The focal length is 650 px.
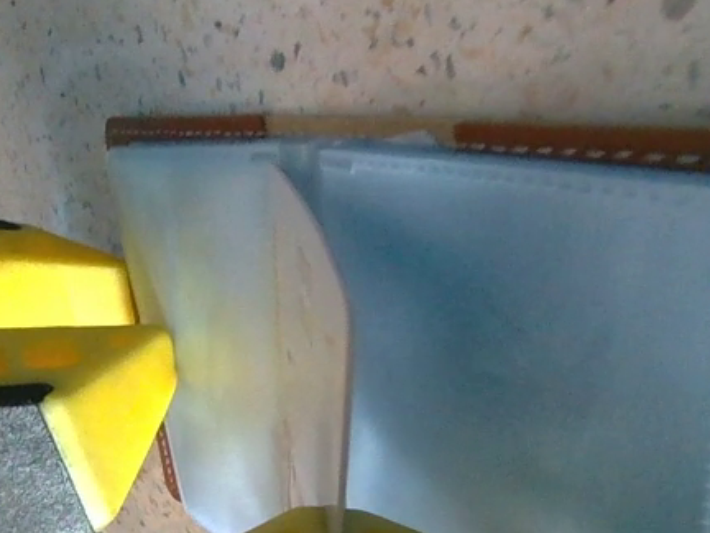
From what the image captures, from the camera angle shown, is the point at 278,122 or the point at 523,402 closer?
the point at 523,402

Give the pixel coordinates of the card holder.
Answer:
[620,145]

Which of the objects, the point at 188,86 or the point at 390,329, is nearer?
the point at 390,329

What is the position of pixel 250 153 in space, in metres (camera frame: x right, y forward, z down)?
(-0.018, 0.110, -0.019)

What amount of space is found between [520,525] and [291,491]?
0.05m

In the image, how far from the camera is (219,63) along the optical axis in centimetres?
12.0

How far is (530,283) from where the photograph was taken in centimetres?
7.3

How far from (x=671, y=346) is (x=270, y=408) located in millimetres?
81

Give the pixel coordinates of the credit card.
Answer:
[308,346]

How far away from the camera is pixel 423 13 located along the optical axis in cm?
8.6

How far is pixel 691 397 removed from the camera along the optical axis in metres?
0.06

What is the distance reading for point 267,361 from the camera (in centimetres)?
12.2

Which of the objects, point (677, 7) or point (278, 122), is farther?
point (278, 122)

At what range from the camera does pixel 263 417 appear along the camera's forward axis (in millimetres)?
127

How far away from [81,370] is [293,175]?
0.05m

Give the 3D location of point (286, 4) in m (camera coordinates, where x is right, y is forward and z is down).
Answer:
(-0.011, 0.104, -0.041)

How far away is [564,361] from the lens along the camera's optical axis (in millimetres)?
72

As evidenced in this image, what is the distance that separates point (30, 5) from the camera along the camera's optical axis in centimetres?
17.2

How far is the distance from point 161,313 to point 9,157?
0.11m
